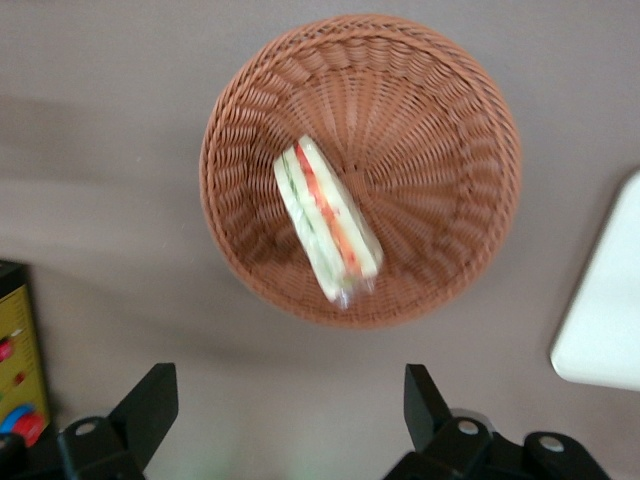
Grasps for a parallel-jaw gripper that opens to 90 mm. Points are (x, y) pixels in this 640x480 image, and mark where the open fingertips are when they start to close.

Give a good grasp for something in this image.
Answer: [[307, 271], [372, 227]]

